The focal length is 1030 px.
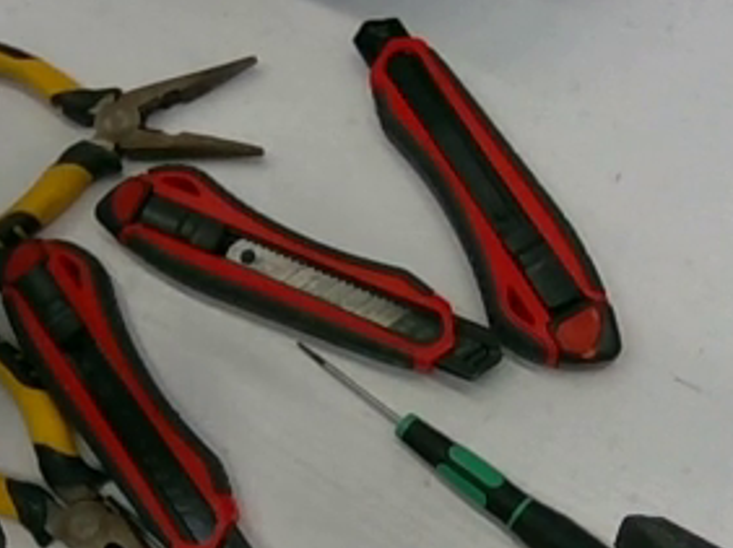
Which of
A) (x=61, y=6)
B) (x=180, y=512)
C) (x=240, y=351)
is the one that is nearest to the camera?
(x=180, y=512)

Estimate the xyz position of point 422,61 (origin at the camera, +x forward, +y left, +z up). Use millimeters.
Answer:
(389, -20, 78)

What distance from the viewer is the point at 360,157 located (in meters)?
0.394

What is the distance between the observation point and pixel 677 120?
386 millimetres

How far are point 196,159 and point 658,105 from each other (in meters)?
0.175

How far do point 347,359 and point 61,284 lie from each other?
0.352 feet

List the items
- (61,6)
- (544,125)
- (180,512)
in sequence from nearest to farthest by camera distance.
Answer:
(180,512) < (544,125) < (61,6)

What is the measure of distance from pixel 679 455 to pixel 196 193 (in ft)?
0.630

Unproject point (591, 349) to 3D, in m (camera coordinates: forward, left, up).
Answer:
(0.339, -0.074, -0.025)

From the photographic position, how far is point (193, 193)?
37.8 cm

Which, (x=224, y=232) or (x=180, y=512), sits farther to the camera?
(x=224, y=232)

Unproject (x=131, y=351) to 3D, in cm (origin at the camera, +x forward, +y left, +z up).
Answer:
(35.8, 8.3, -2.8)

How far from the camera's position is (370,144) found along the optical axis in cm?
39.6

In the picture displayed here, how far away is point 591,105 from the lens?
0.393m

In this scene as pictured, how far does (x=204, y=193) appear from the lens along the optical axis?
0.377 meters

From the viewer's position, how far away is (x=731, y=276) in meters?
0.359

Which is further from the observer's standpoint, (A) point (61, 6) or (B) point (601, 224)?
(A) point (61, 6)

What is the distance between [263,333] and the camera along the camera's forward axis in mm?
369

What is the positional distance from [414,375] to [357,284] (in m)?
0.037

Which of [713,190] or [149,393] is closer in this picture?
[149,393]

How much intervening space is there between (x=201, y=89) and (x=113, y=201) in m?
0.061

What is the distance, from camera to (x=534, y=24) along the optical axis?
410 mm

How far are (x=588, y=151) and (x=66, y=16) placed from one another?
0.731 feet
